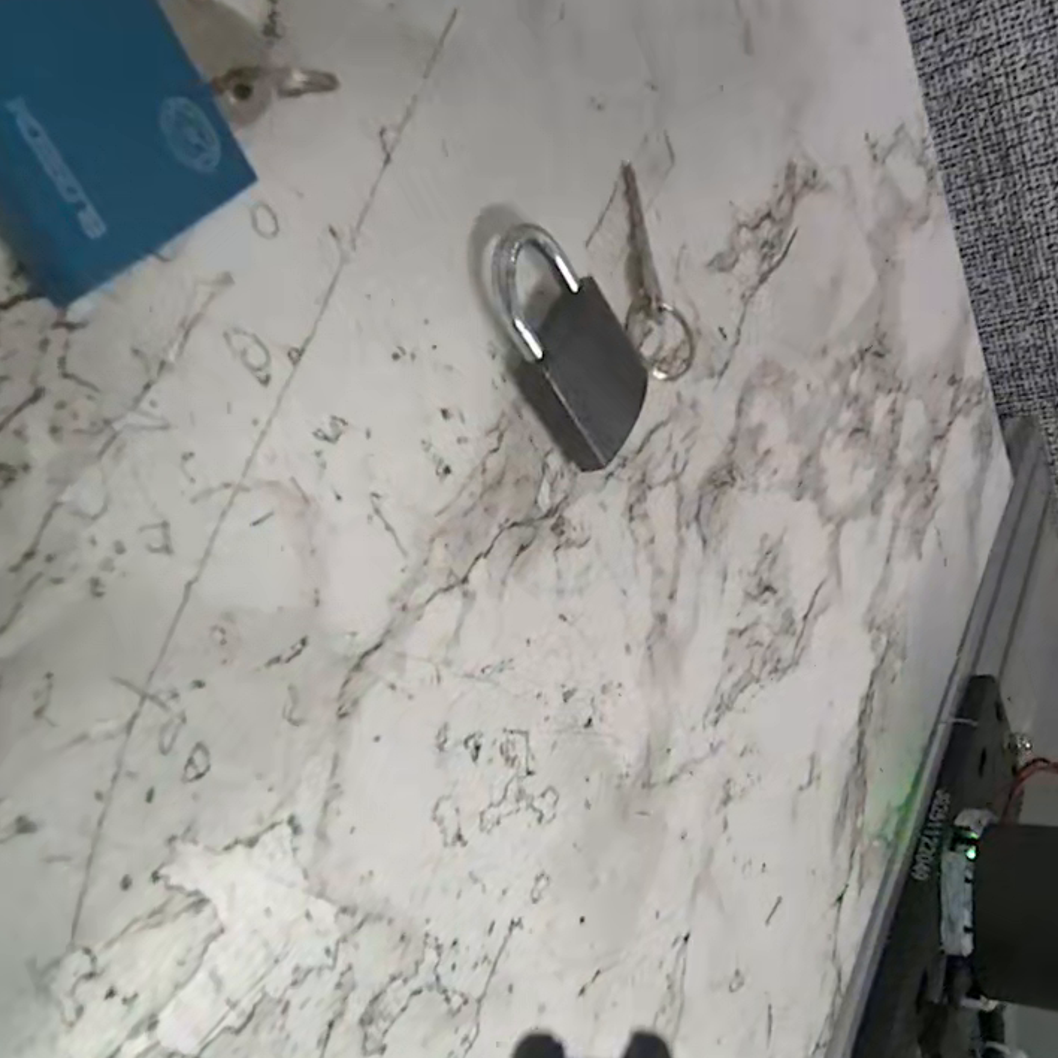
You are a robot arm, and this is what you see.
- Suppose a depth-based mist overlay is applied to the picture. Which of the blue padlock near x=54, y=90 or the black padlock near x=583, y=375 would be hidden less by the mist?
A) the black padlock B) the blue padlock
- B) the blue padlock
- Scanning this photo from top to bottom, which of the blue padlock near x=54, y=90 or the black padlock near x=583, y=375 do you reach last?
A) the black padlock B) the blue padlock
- A) the black padlock
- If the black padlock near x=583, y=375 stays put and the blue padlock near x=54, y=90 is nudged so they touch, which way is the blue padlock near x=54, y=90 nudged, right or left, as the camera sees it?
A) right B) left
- A) right
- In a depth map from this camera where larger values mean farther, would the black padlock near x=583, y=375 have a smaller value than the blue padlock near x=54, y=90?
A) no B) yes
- A) no
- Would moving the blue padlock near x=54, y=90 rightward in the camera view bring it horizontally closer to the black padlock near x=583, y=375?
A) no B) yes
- B) yes
